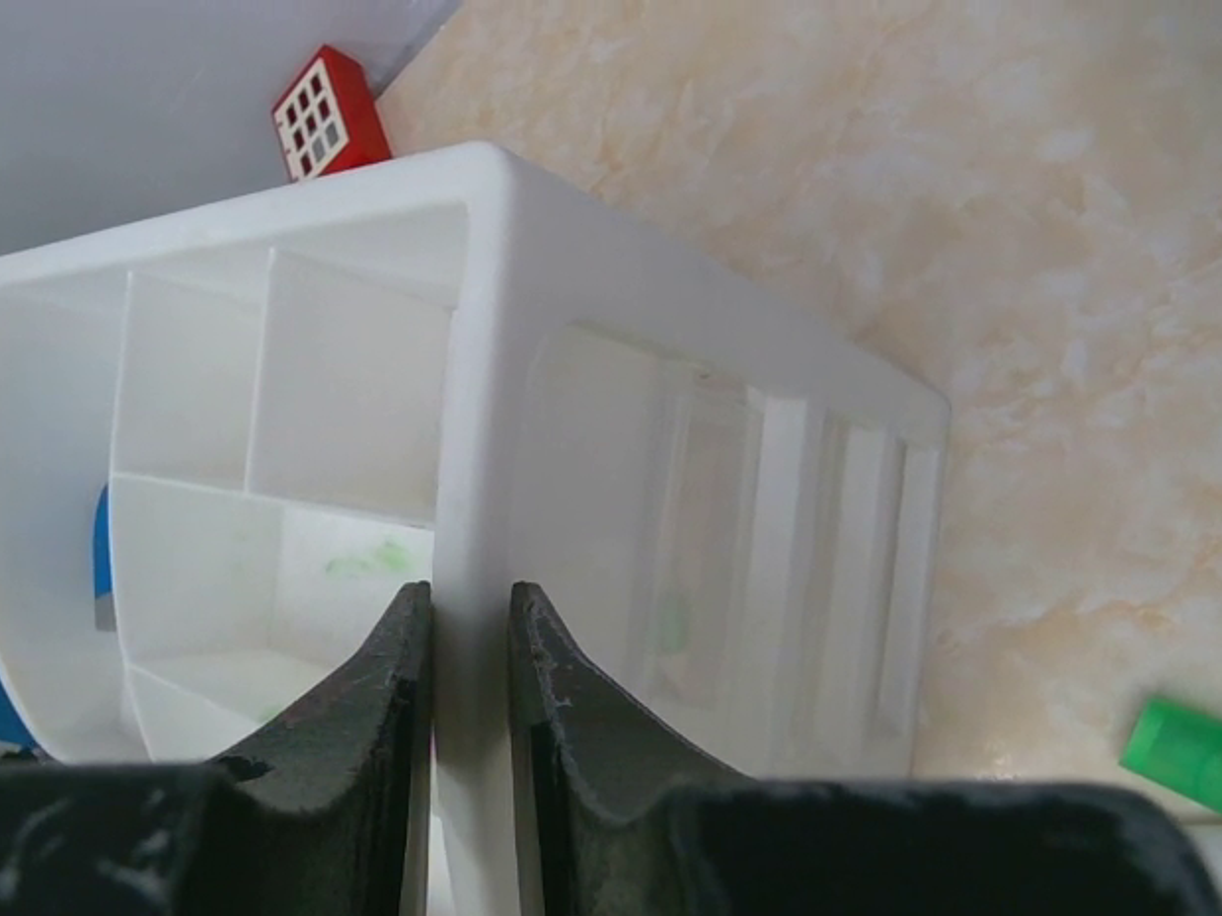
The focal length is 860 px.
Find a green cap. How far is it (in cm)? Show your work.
Position in the image: (1199, 755)
Edges: (1181, 794), (1215, 718)
Size in pixels = √((1215 - 1181)² + (794 - 718)²) = 83 px
Actual size ≈ 2.6 cm
Depth = focal length · actual size / size in pixels = 860 · 2.6 / 83 = 26.9 cm
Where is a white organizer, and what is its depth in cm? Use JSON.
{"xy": [391, 374], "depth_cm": 21.1}
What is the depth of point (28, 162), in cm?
57.6
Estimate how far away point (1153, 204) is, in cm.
29.1
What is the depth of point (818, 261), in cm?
36.6
